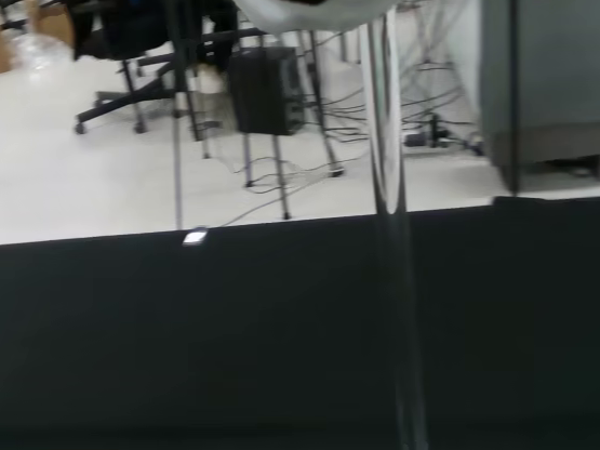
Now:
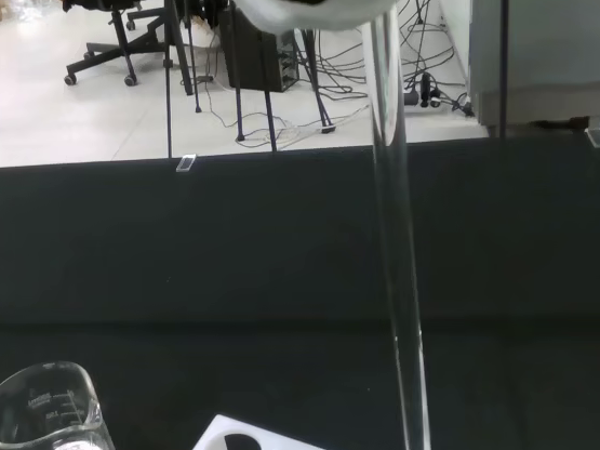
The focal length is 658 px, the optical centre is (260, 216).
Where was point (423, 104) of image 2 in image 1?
[432, 144]
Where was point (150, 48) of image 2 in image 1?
[158, 94]
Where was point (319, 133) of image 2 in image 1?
[328, 177]
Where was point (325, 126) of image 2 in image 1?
[334, 169]
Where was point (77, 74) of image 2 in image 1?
[86, 122]
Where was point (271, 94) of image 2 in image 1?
[280, 138]
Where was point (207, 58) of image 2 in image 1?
[214, 104]
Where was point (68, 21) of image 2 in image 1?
[78, 69]
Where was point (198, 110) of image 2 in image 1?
[206, 156]
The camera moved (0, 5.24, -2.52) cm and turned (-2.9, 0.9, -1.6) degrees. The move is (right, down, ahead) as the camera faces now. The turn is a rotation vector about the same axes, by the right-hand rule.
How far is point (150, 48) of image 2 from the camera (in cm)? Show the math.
Same point in image 1: (158, 94)
Lens distortion: small
Corrected for the turn = (158, 94) rotated by (2.9, -0.9, 1.6) degrees = (150, 56)
Disparity in y = 56 - 48 = 8 px, too small to triangulate
Estimated depth ≈ 346.4 cm
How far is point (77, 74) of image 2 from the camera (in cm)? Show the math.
Same point in image 1: (86, 122)
Lens distortion: small
Corrected for the turn = (86, 122) rotated by (2.9, -0.9, 1.6) degrees = (77, 82)
Disparity in y = 82 - 74 = 8 px, too small to triangulate
Estimated depth ≈ 355.3 cm
